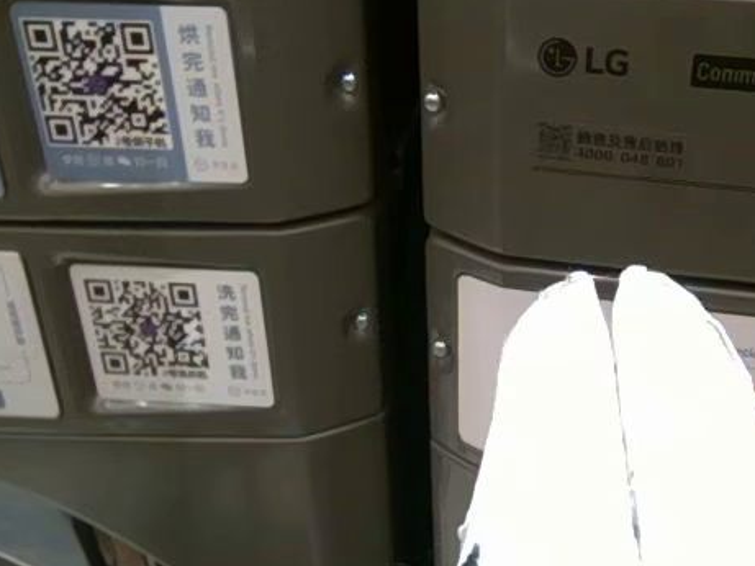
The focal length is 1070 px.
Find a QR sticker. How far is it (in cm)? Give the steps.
Pixel: (169, 319)
Opposite edges: (85, 338), (264, 333)
Size in the image = √((264 - 85)² + (338 - 333)²) = 179 px
Real size ≈ 9.7 cm
Distance = focal length · real size / size in the image = 1070 · 9.7 / 179 = 58.0 cm
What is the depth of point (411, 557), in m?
0.700
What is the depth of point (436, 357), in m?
0.570
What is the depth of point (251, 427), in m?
0.604
